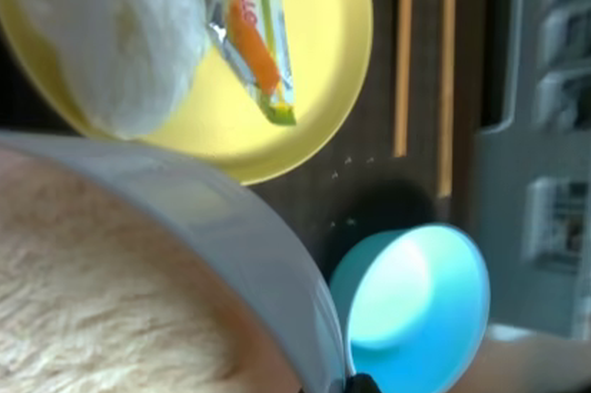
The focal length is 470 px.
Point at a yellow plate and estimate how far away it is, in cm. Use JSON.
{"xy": [218, 129], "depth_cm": 25.1}
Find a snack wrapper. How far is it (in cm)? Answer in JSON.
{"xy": [246, 2], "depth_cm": 23.3}
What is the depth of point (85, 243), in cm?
11.8
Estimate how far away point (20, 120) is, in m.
0.200
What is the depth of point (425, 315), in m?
0.347
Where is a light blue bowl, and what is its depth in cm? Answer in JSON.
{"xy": [411, 279], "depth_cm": 34.1}
